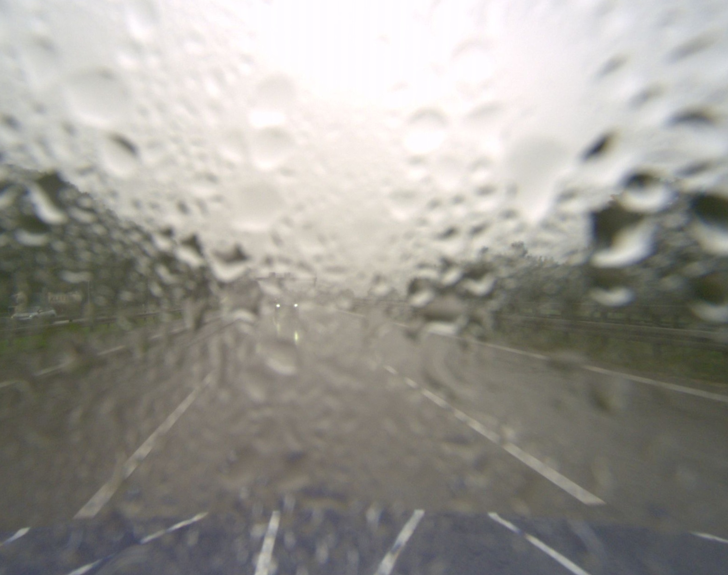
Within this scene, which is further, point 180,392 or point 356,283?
point 180,392

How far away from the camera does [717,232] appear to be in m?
40.8

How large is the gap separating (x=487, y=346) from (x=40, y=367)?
12193mm

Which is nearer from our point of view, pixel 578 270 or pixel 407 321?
pixel 407 321

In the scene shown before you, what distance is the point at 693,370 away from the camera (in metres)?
9.68

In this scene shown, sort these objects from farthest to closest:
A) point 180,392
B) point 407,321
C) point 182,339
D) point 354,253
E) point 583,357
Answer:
point 407,321
point 182,339
point 583,357
point 180,392
point 354,253

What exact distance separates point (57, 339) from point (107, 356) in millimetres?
5832

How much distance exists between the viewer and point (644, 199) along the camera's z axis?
41.4 metres

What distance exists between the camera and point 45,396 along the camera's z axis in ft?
21.0

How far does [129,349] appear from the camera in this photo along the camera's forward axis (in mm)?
12776

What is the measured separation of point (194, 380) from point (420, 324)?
15156 millimetres

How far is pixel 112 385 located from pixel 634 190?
44.6m

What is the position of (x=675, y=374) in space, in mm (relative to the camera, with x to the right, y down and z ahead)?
(5451, 1605, 9044)

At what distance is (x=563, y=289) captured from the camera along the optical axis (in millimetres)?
82122

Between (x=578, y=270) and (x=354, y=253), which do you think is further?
(x=578, y=270)

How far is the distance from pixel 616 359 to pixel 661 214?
3519 cm

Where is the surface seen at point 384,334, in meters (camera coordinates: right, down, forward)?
(0.52, 1.87, 17.06)

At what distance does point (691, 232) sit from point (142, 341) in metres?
45.7

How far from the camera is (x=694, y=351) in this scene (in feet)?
28.1

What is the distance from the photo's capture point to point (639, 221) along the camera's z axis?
132 ft

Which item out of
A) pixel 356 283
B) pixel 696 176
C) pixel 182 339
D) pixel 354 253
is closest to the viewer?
pixel 356 283

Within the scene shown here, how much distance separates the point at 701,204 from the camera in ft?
129

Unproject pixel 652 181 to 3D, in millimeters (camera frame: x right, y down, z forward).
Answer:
(23016, -8712, 41418)
